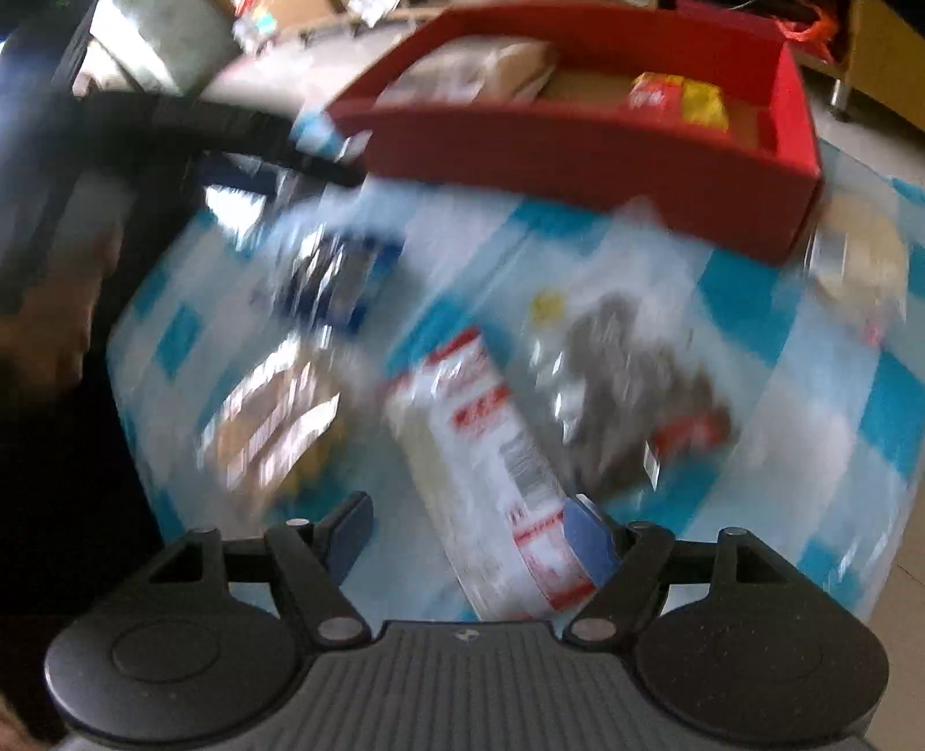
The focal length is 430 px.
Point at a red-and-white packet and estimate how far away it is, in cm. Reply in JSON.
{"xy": [492, 494], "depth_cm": 17.2}
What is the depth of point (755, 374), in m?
0.158
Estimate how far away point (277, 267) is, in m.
0.265
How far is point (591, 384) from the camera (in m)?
0.179
